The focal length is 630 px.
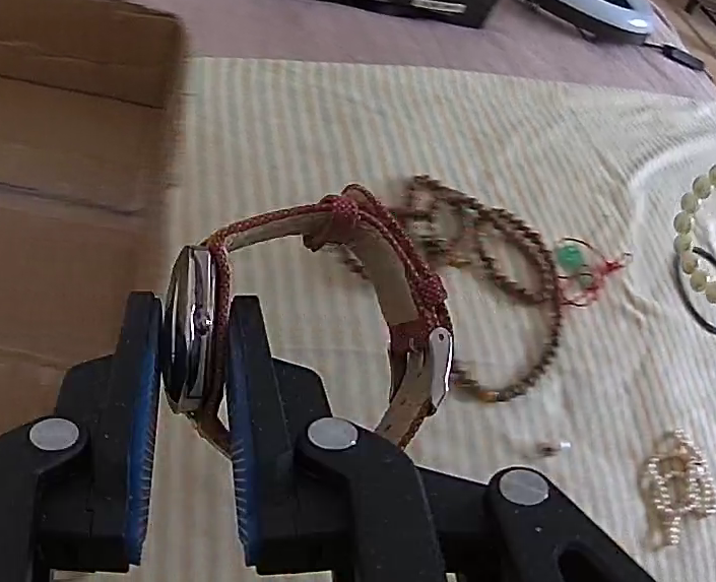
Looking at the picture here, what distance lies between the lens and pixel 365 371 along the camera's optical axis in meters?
0.28

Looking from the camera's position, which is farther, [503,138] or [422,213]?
[503,138]

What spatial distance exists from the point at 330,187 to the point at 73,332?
0.521 ft

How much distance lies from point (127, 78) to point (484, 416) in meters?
0.25

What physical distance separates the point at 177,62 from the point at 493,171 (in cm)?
21.0

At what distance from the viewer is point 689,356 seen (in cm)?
36.1

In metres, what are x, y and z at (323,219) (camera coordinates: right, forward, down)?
(-0.007, 0.130, -0.015)

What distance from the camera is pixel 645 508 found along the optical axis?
0.955ft

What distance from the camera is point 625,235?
398 millimetres

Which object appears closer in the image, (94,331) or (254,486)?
(254,486)

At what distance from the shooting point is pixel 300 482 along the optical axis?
7.7 centimetres

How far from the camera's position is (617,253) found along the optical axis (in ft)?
1.26

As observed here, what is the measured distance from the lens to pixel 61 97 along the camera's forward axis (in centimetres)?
29.1

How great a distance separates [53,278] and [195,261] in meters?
0.15

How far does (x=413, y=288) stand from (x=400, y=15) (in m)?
0.41

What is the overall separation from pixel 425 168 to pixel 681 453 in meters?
0.23

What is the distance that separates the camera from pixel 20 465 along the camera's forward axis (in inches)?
2.59

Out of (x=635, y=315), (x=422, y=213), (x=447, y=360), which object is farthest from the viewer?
(x=635, y=315)

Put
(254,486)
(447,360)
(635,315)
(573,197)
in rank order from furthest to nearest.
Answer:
(573,197), (635,315), (447,360), (254,486)

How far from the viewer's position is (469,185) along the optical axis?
1.223ft

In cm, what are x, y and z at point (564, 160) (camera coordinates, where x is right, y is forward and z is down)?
(14.9, 42.2, -8.3)

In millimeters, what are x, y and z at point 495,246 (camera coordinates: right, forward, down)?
(78, 351, -23)

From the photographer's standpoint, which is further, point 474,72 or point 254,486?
point 474,72
